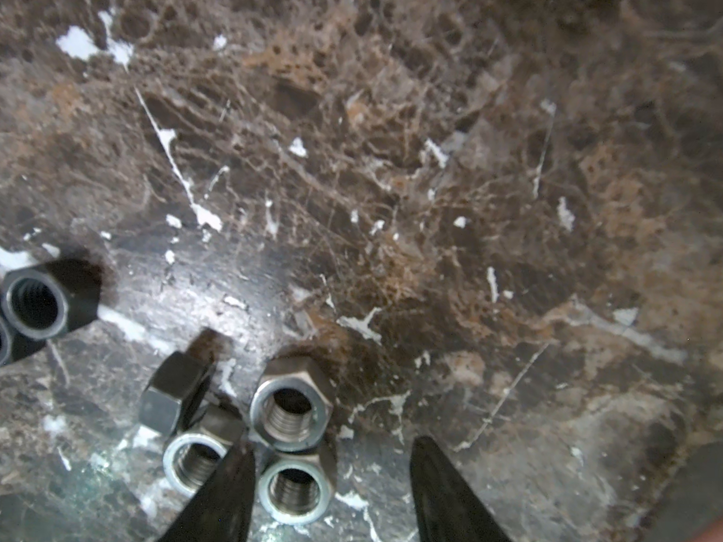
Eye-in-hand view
Under 9 centimeters from my fingertips to the silver nut at column 196, row 449? (yes/no)
Yes
